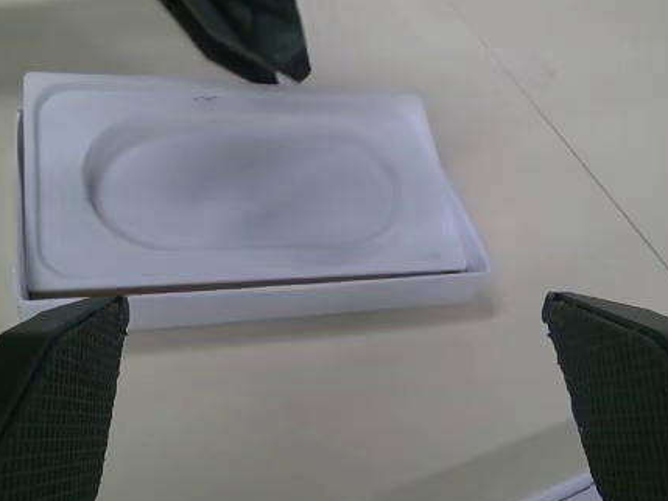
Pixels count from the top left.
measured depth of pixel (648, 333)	8 centimetres
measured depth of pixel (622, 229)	32 centimetres
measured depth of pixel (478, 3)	45 centimetres
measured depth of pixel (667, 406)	7 centimetres
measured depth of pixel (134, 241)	23 centimetres
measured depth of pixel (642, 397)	8 centimetres
